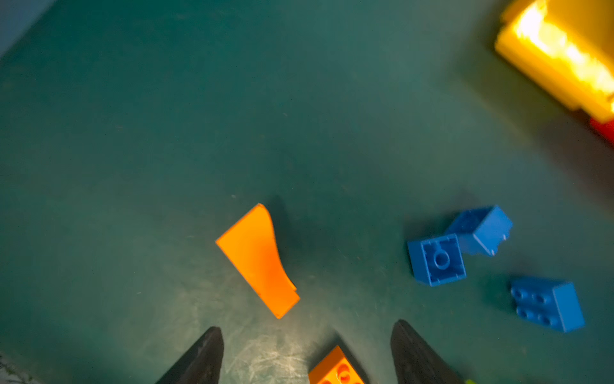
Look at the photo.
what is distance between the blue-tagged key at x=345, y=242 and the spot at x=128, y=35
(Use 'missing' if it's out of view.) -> missing
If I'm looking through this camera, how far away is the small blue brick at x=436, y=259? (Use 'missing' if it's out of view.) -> ~6.9 in
